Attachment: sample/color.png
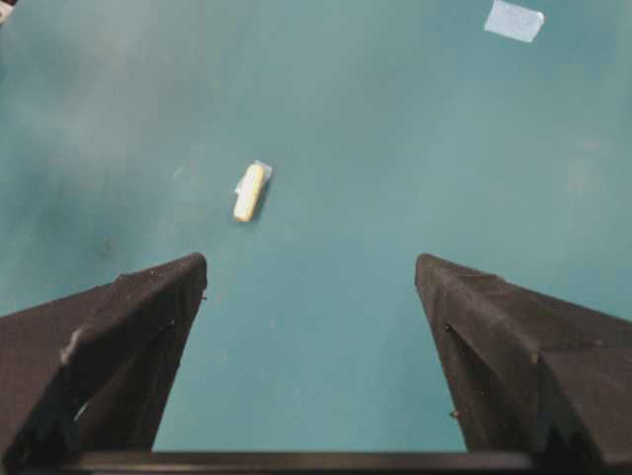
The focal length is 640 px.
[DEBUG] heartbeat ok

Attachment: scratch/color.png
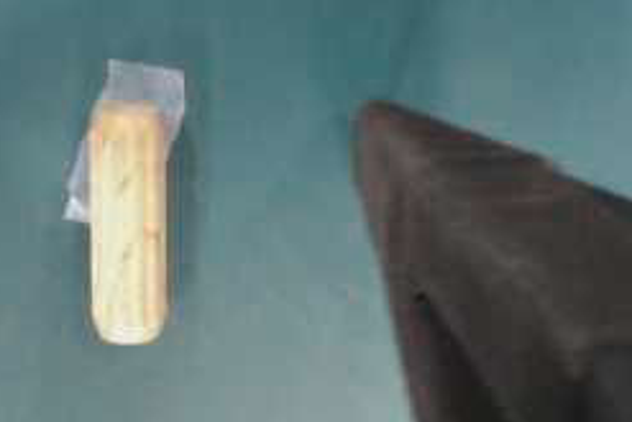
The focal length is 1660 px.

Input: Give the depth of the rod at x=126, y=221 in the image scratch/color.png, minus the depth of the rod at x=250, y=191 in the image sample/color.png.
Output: -10.9 centimetres.
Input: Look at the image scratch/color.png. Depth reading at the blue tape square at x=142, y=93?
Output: 18.0 centimetres.
